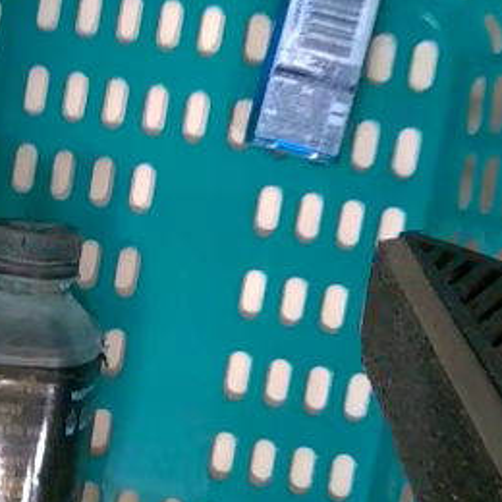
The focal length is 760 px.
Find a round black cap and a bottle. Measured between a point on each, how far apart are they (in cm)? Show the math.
Round black cap: at (18, 248), depth ≈ 28.5 cm
Bottle: at (18, 346), depth ≈ 27.7 cm
Gap across the image ≈ 3.6 cm
Depth gap = 28.5 - 27.7 = 0.8 cm
Straight-line distance = sqrt(gap across the image^2 + depth gap^2) = sqrt(3.6^2 + 0.8^2) = 3.7 cm
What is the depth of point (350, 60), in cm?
30.0
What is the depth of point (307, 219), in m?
0.329
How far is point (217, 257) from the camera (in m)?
0.333
